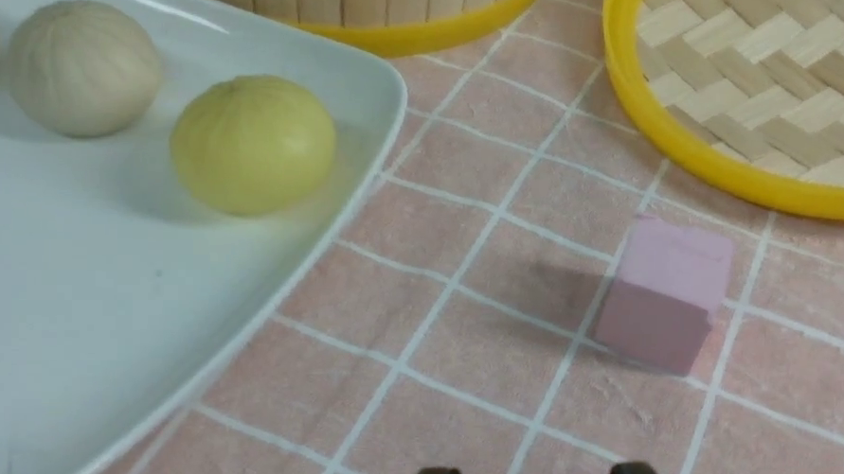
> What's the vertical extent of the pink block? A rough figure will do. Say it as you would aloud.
three centimetres
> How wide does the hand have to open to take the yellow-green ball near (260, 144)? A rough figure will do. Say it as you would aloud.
five centimetres
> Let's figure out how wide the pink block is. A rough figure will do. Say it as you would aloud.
three centimetres
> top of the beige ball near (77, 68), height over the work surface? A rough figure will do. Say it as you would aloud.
four centimetres
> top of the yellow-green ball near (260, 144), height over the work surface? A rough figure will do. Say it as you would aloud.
five centimetres
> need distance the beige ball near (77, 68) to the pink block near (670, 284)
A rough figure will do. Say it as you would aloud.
twenty-one centimetres
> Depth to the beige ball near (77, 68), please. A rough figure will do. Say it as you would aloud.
thirty centimetres
